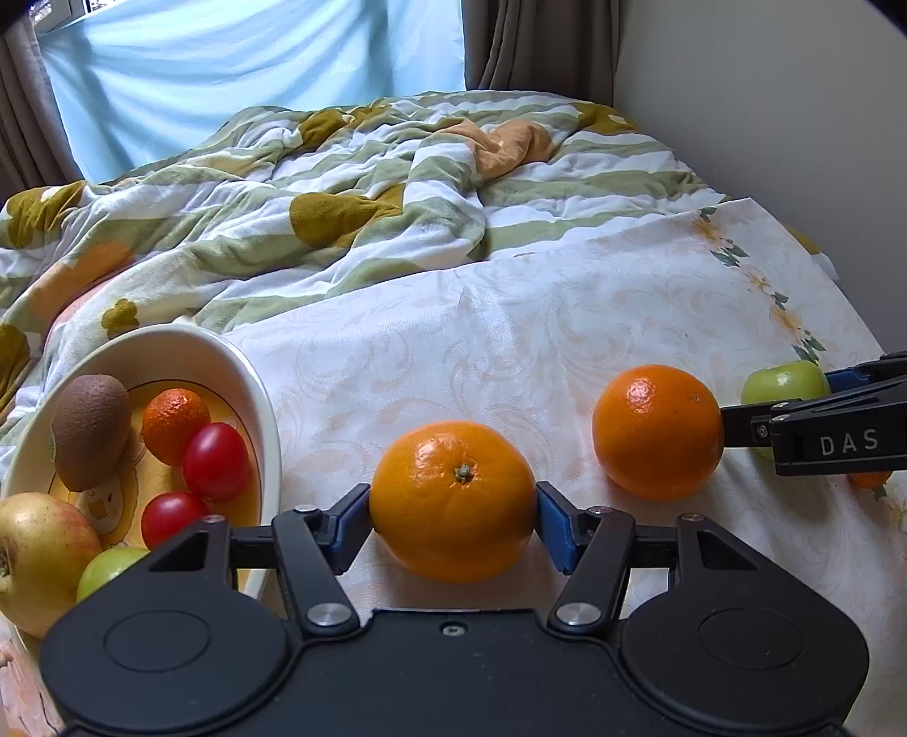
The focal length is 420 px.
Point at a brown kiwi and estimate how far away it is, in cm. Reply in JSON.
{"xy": [92, 415], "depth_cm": 14.9}
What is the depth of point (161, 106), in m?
0.824
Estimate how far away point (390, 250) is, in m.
0.434
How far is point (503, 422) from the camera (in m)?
0.187
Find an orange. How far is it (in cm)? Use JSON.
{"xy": [452, 497], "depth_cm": 11.7}
